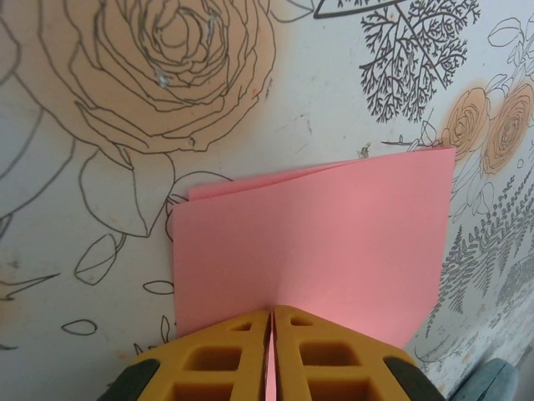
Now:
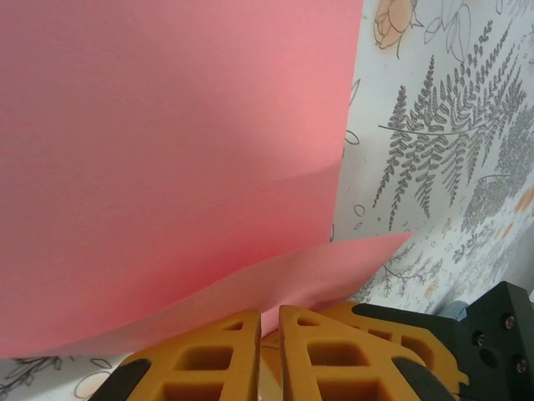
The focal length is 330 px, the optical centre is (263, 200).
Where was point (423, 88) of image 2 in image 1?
[453, 245]
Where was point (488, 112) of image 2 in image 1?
[516, 223]
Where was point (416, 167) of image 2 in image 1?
[449, 290]
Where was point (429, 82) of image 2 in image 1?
[458, 240]
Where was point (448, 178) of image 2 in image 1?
[479, 282]
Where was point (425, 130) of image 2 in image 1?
[456, 267]
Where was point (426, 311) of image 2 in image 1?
[464, 371]
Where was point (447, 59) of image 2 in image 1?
[474, 219]
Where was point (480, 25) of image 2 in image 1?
[502, 184]
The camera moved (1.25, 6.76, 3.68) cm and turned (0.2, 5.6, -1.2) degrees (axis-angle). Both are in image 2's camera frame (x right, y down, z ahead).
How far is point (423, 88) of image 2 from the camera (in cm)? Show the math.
Match in image 1: (453, 245)
Lens distortion: small
With the camera's turn undone = (453, 245) rotated by (-0.2, -5.6, 1.2) degrees = (411, 247)
Disparity in y = 247 - 88 = 159 px
Pixels from centre = 247 - 200 = 47 px
Depth = (focal length · move down - pixels from centre · move ahead) / disparity = (330 · 6.76 - 47 · 3.68) / 159 = (2230.8 - 172.96) / 159 = 2057.84 / 159 = 12.9 cm
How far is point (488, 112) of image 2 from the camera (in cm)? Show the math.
Match in image 1: (516, 223)
Lens distortion: small
With the camera's turn undone = (516, 223) rotated by (-0.2, -5.6, 1.2) degrees = (468, 227)
Disparity in y = 227 - 112 = 115 px
Pixels from centre = 227 - 200 = 27 px
Depth = (focal length · move down - pixels from centre · move ahead) / disparity = (330 · 6.76 - 27 · 3.68) / 115 = (2230.8 - 99.36) / 115 = 2131.44 / 115 = 18.5 cm
